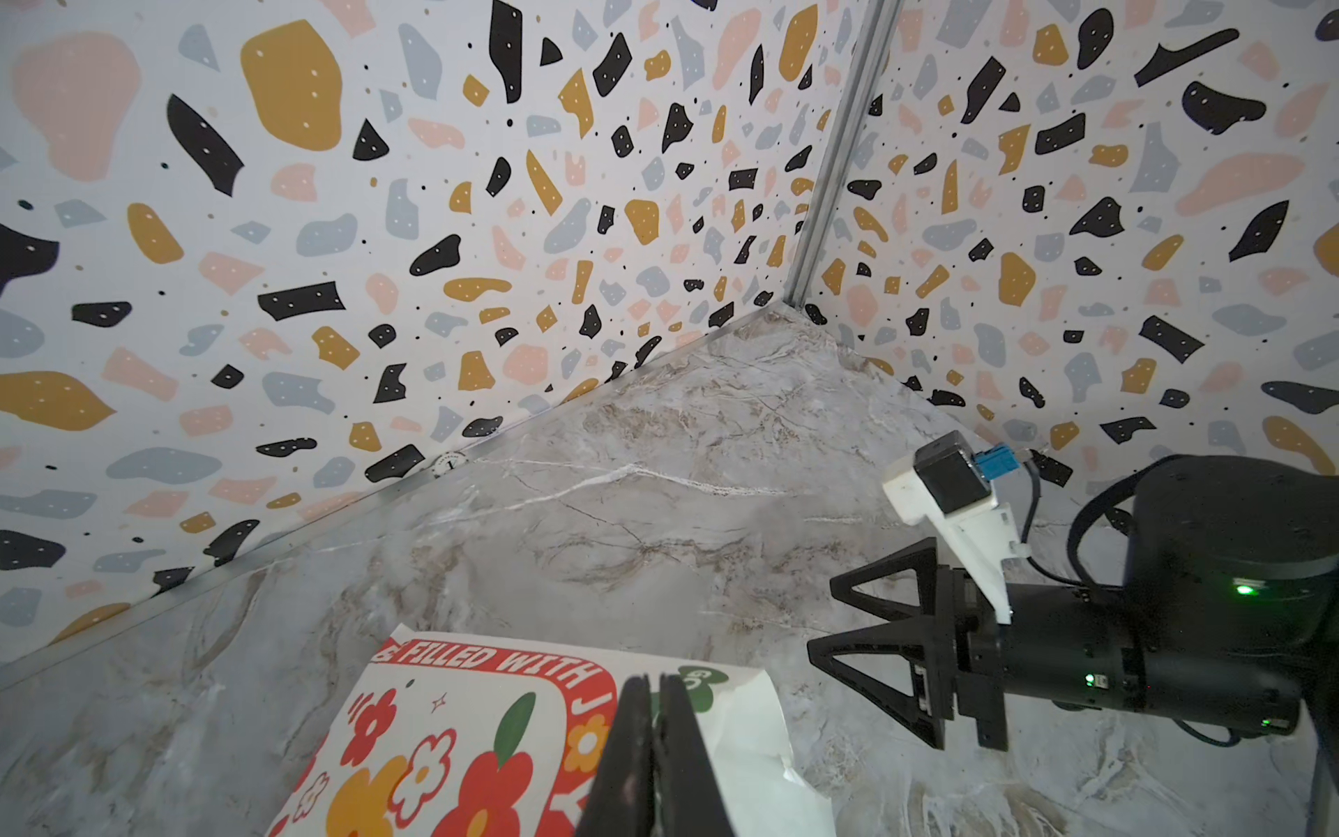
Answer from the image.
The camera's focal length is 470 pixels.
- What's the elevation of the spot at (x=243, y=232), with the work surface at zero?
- around 9.8 in
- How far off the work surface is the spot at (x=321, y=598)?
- around 0.0 in
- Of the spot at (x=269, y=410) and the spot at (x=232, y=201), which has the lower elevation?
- the spot at (x=269, y=410)
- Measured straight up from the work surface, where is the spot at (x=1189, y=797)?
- around 0.0 in
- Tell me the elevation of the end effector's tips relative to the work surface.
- around 12.6 in
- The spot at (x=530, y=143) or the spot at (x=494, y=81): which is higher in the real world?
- the spot at (x=494, y=81)
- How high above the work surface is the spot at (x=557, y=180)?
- around 9.4 in
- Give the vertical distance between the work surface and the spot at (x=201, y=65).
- around 13.3 in
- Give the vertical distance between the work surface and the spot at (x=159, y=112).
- around 12.5 in
